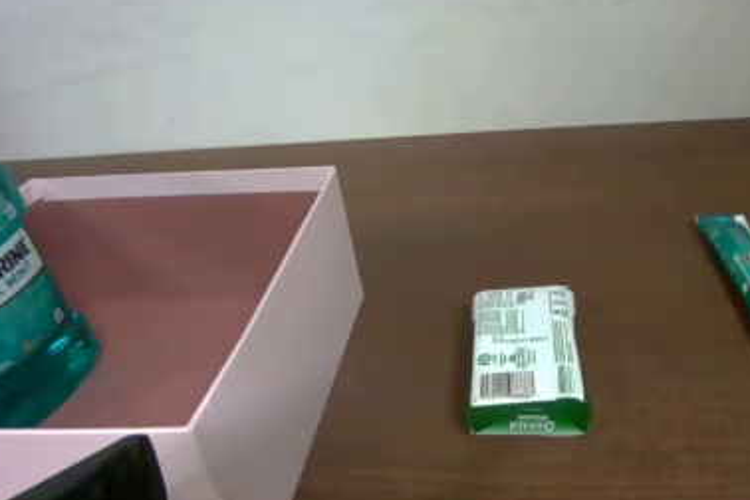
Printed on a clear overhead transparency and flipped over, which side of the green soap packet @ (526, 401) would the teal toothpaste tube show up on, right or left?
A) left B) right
A
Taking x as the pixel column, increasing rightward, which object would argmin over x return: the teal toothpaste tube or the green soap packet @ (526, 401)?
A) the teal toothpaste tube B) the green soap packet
B
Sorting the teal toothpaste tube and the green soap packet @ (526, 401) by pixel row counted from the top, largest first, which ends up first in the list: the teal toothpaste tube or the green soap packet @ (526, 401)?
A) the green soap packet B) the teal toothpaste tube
A
